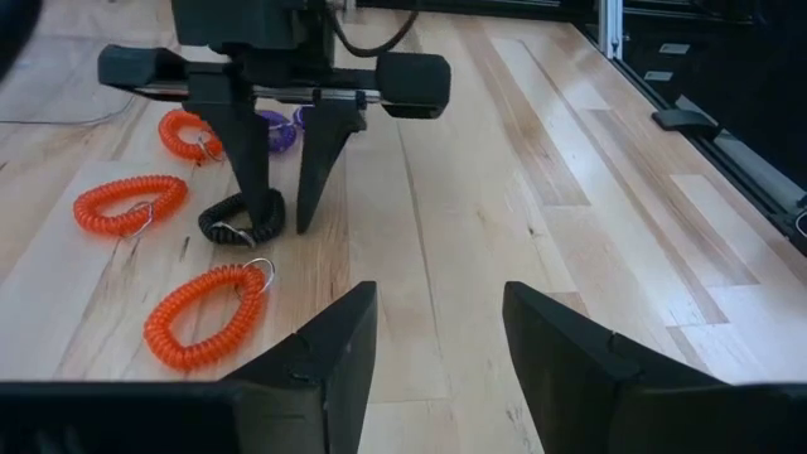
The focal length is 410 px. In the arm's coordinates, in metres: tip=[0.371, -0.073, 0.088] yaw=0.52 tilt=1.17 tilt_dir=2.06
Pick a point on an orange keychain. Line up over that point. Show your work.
Orange keychain: at (183, 357)
Going straight down, the gripper lands at: (415, 444)
Error right in the image ≈ -0.109 m
Error up in the image ≈ 0.031 m
Image right, in the arm's axes = (cos(yaw), sin(yaw)) = (cos(0.52), sin(0.52)) = (0.868, 0.497)
Image up, in the arm's axes = (-sin(yaw), cos(yaw)) = (-0.497, 0.868)
Move = error right * image right + error up * image up = -0.109 * (0.868, 0.497) + 0.031 * (-0.497, 0.868) = (-0.110, -0.027) m
New position = tip + move = (0.371, -0.073) + (-0.110, -0.027) = (0.261, -0.100) m
Distance to move = sqrt((-0.110)^2 + (-0.027)^2) = 0.113 m
Lined up before the move (within 0.02 m)? 0.113 >= 0.02, so no
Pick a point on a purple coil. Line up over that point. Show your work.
Purple coil: at (281, 126)
Going straight down, the gripper lands at: (415, 444)
Error right in the image ≈ -0.103 m
Error up in the image ≈ 0.224 m
Image right, in the arm's axes = (cos(yaw), sin(yaw)) = (cos(0.52), sin(0.52)) = (0.868, 0.497)
Image up, in the arm's axes = (-sin(yaw), cos(yaw)) = (-0.497, 0.868)
Move = error right * image right + error up * image up = -0.103 * (0.868, 0.497) + 0.224 * (-0.497, 0.868) = (-0.201, 0.143) m
New position = tip + move = (0.371, -0.073) + (-0.201, 0.143) = (0.170, 0.070) m
Distance to move = sqrt((-0.201)^2 + 0.143^2) = 0.247 m
Lined up before the move (within 0.02 m)? 0.247 >= 0.02, so no
